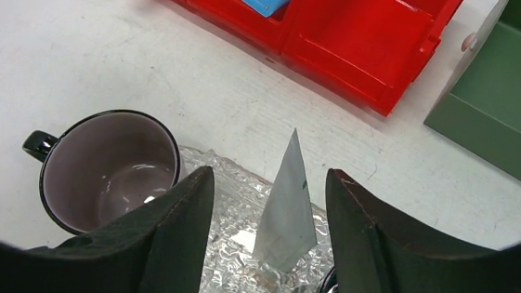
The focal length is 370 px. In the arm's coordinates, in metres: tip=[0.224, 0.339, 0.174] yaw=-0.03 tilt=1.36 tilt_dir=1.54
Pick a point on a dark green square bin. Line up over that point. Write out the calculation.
Dark green square bin: pixel (507, 109)
Going straight down, the gripper lands at: (268, 180)
Gap right in the picture: about 0.243 m
Gap up in the picture: about 0.139 m
Picture right, in the arm's axes = (cos(yaw), sin(yaw)) = (cos(-0.03), sin(-0.03)) = (1.000, -0.030)
Picture up, in the arm's axes = (-sin(yaw), cos(yaw)) = (0.030, 1.000)
Move = gap right * picture right + gap up * picture up = 0.243 * (1.000, -0.030) + 0.139 * (0.030, 1.000) = (0.247, 0.132) m
Goal = tip + move = (0.224, 0.339) + (0.247, 0.132) = (0.471, 0.471) m
Distance to move = sqrt(0.247^2 + 0.132^2) = 0.280 m
Lined up already (within 0.02 m)? 0.280 >= 0.02, so no
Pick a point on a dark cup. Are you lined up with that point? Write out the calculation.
Dark cup: pixel (115, 160)
Going straight down, the gripper lands at: (268, 180)
Gap right in the picture: about -0.125 m
Gap up in the picture: about 0.064 m
Picture right, in the arm's axes = (cos(yaw), sin(yaw)) = (cos(-0.03), sin(-0.03)) = (1.000, -0.030)
Picture up, in the arm's axes = (-sin(yaw), cos(yaw)) = (0.030, 1.000)
Move = gap right * picture right + gap up * picture up = -0.125 * (1.000, -0.030) + 0.064 * (0.030, 1.000) = (-0.123, 0.068) m
Goal = tip + move = (0.224, 0.339) + (-0.123, 0.068) = (0.101, 0.407) m
Distance to move = sqrt((-0.123)^2 + 0.068^2) = 0.141 m
Lined up (within 0.02 m)? 0.141 >= 0.02, so no
